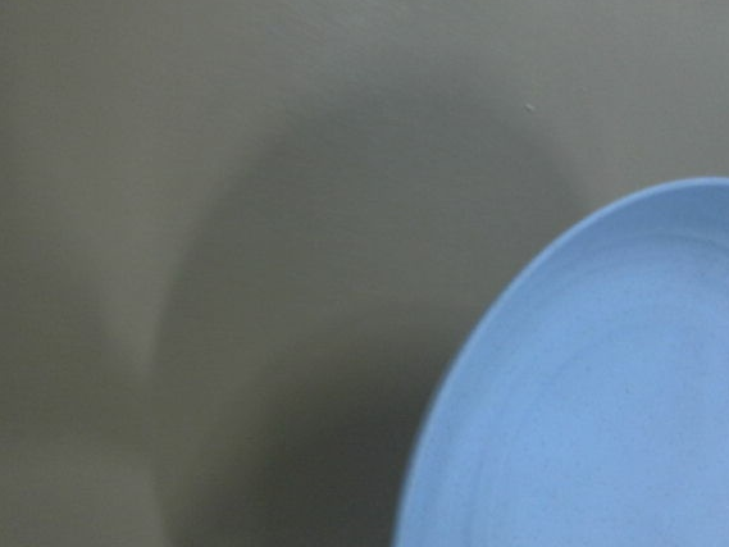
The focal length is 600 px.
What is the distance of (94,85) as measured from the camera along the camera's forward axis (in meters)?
0.179

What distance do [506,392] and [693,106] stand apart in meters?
0.233

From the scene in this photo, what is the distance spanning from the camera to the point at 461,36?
248 millimetres

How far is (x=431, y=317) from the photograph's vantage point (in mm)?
242

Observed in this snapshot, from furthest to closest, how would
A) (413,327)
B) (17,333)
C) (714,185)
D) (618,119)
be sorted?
(618,119) → (413,327) → (714,185) → (17,333)

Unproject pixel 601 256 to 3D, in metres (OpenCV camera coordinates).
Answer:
(0.074, -0.005, 0.190)

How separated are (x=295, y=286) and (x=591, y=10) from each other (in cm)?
19.8

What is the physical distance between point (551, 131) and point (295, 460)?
18.2 cm

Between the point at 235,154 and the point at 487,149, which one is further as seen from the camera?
the point at 487,149

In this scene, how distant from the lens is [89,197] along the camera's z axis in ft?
0.585

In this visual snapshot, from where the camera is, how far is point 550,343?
18.8cm

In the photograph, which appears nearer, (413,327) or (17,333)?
(17,333)

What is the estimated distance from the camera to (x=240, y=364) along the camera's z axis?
20.2 cm

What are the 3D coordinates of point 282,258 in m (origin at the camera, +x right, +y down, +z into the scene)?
(-0.029, -0.005, 0.210)

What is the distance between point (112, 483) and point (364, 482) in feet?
0.301

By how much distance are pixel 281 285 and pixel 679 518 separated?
6.19 inches

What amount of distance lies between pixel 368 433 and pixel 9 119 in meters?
0.159

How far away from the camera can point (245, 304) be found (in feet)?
0.666

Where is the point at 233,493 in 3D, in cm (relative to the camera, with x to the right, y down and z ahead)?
(-4.5, 7.5, 20.2)

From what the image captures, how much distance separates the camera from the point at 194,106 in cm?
19.4

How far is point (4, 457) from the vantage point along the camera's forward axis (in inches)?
6.59

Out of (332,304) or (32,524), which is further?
(332,304)

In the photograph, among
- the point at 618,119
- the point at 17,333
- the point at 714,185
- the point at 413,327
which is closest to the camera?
the point at 17,333
